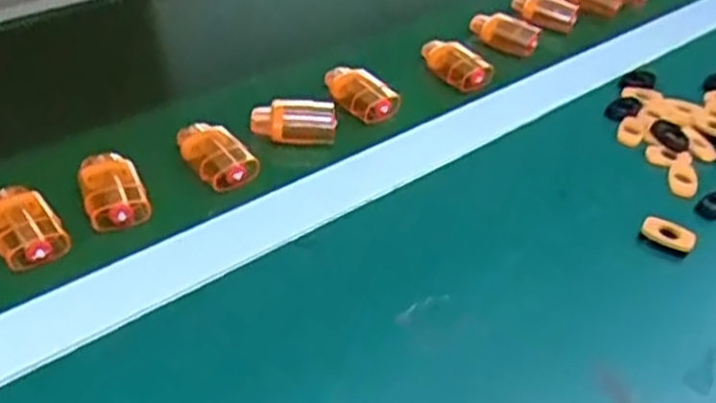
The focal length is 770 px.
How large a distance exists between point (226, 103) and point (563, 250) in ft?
1.70

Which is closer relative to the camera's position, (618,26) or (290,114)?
(290,114)

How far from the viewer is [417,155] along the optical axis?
0.56 meters

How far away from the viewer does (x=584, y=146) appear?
56.1 centimetres

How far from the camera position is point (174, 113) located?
35.57 inches

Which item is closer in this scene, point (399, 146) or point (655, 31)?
point (399, 146)

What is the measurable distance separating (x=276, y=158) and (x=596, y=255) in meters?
0.23

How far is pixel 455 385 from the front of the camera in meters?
0.49

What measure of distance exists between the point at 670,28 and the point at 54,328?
2.205 ft

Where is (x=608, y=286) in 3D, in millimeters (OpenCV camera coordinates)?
(164, 56, 502)

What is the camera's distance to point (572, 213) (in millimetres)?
522

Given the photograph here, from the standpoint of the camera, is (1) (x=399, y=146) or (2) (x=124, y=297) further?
(1) (x=399, y=146)

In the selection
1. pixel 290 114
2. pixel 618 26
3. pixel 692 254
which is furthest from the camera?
pixel 618 26

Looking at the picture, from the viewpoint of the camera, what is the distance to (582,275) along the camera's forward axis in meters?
0.50

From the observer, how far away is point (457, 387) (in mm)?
492

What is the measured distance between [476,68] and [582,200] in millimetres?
149

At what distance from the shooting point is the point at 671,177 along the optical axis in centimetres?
55.8

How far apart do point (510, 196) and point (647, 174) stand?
11.3cm

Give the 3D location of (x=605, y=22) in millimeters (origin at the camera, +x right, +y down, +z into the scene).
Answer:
(229, -166, 711)

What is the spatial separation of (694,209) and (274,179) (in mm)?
295

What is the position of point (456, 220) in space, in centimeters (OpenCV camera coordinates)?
(6.6, 1.2, 51.2)

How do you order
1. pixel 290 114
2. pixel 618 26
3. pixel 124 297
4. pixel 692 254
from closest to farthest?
pixel 124 297
pixel 692 254
pixel 290 114
pixel 618 26

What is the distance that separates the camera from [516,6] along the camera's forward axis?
73.9cm
